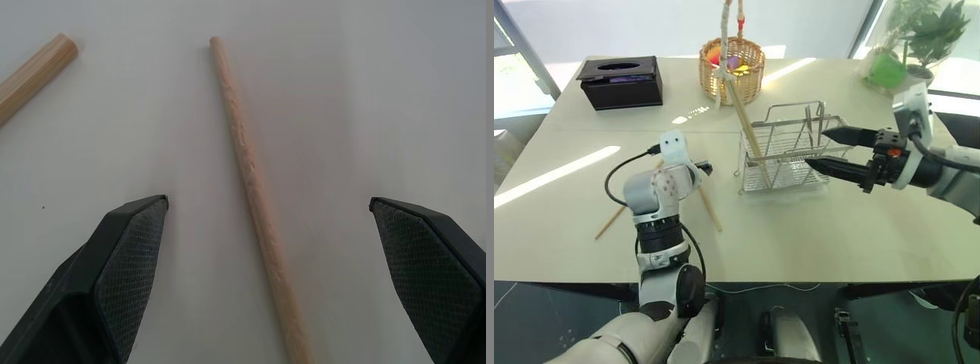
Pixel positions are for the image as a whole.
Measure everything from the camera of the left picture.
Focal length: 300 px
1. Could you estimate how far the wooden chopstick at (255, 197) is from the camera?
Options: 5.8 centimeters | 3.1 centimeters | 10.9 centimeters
10.9 centimeters
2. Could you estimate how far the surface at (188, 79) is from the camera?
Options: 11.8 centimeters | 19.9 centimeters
11.8 centimeters
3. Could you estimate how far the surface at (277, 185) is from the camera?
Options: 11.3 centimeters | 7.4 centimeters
11.3 centimeters
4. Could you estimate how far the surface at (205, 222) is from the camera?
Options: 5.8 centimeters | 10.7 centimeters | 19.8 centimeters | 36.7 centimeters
10.7 centimeters
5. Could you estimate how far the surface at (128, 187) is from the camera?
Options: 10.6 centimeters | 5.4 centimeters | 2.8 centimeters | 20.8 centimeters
10.6 centimeters
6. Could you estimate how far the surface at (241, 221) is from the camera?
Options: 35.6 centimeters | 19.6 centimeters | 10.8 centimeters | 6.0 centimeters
10.8 centimeters
